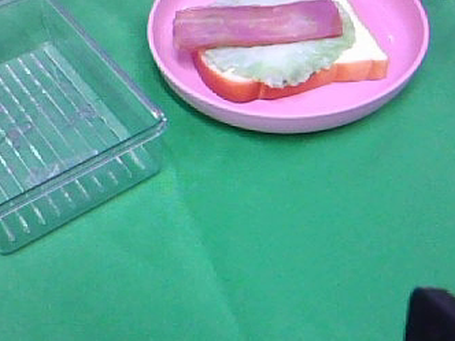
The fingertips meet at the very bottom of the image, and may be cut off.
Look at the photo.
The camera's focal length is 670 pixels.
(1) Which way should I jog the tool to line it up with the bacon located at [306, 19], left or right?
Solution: My answer: right.
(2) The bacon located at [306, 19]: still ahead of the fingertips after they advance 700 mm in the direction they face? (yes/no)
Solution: No.
